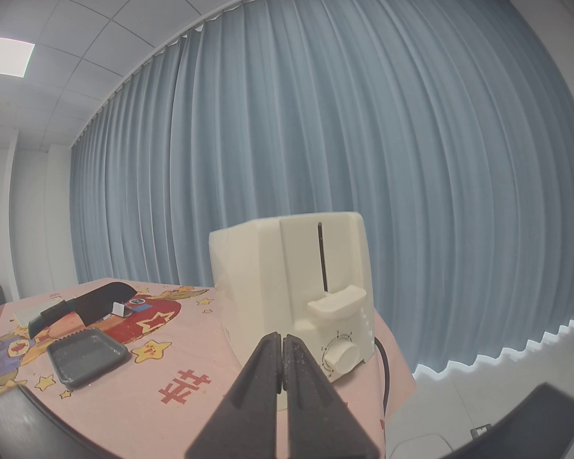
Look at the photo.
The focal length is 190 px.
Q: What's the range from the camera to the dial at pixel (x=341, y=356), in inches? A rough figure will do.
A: 5 inches from the camera.
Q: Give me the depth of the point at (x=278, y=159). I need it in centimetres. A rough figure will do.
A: Close to 96 centimetres.
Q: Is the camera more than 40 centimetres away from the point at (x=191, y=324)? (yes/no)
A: No.
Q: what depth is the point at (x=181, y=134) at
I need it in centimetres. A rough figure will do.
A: Its depth is about 115 centimetres.
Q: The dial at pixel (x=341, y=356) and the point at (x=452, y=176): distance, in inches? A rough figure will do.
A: approx 39 inches
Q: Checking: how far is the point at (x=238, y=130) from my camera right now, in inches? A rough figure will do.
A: About 40 inches from the camera.
